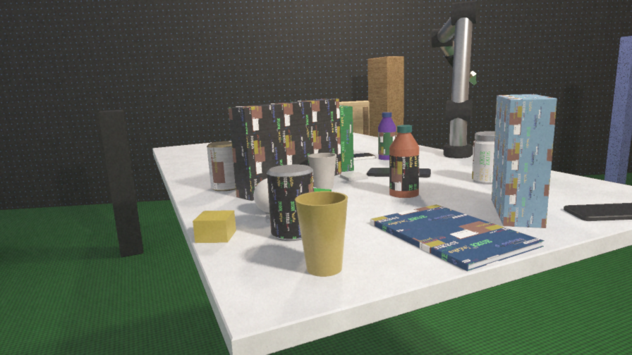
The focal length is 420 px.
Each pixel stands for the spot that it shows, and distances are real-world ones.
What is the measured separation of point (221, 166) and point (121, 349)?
3.471ft

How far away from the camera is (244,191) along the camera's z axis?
35.83 inches

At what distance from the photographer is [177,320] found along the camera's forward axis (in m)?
1.780

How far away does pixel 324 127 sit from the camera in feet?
3.443

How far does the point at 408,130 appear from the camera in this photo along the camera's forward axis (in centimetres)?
85.7

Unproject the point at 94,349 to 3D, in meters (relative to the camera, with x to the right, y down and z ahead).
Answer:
(-0.842, 0.657, 1.601)

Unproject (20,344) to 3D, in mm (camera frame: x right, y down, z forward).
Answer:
(-1161, 659, 1654)

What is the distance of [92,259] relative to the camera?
8.068ft

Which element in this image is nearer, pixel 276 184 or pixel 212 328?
pixel 276 184

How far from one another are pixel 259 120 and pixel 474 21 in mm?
758

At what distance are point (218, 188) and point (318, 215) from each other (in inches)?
20.97

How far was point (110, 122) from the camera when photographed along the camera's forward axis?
90.89 inches

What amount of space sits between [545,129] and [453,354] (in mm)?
1106

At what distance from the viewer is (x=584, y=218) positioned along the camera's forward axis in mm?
694

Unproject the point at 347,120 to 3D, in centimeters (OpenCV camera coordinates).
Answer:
(8.4, -15.1, 111.9)

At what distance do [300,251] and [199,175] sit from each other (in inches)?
25.33

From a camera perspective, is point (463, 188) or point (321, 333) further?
point (463, 188)

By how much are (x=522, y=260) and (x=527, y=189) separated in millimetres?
147

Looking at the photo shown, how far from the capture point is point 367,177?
41.54 inches

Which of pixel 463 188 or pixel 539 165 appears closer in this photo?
pixel 539 165

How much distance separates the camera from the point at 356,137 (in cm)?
180.8

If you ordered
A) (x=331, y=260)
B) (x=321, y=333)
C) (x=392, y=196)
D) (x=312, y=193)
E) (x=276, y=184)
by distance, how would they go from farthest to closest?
(x=392, y=196)
(x=276, y=184)
(x=312, y=193)
(x=331, y=260)
(x=321, y=333)

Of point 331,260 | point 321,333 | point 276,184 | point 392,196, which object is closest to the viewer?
point 321,333
